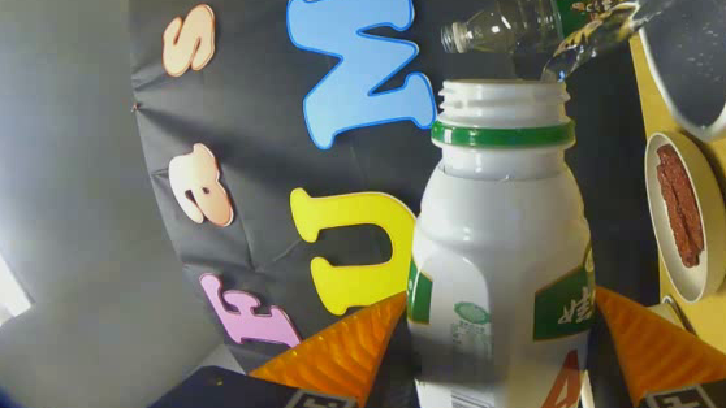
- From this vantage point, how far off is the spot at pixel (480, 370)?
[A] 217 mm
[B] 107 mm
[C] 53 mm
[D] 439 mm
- [B]
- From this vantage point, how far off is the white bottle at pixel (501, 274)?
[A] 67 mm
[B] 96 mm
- [B]
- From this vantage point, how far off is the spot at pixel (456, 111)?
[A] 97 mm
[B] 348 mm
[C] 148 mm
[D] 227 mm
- [A]
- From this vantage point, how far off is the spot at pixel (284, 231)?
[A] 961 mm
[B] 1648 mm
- [A]
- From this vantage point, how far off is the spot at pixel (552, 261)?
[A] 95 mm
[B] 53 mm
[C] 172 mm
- [A]
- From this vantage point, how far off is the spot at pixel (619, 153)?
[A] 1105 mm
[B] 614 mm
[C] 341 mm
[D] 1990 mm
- [B]
